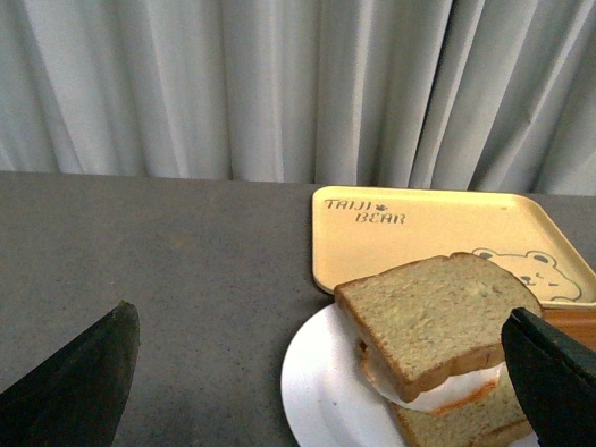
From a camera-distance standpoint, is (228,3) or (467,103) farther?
(467,103)

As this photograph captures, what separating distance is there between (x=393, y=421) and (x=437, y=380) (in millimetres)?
55

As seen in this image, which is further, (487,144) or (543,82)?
(487,144)

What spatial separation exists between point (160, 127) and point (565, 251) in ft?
1.807

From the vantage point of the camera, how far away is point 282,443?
334 mm

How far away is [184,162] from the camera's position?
2.260 feet

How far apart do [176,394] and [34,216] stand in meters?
0.389

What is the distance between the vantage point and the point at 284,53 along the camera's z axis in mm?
603

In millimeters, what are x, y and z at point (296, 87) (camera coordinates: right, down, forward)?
(-2, -190, 636)

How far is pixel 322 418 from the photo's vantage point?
0.337m

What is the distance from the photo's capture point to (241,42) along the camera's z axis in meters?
0.575

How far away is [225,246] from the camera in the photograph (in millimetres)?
550

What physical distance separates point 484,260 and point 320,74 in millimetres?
343

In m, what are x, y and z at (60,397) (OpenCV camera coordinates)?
(-0.038, 0.028, 0.069)

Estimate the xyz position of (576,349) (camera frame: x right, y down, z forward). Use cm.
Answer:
(5.1, 2.3, 8.5)

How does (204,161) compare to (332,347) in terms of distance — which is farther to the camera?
(204,161)

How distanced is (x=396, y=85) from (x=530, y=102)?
0.578ft

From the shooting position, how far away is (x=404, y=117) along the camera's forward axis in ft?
2.052

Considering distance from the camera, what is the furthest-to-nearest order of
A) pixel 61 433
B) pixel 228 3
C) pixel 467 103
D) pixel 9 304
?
pixel 467 103, pixel 228 3, pixel 9 304, pixel 61 433

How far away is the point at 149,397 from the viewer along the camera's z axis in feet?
1.190

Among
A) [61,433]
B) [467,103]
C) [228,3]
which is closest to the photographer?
[61,433]

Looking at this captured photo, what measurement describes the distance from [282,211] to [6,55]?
0.442m

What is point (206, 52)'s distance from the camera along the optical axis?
1.996ft
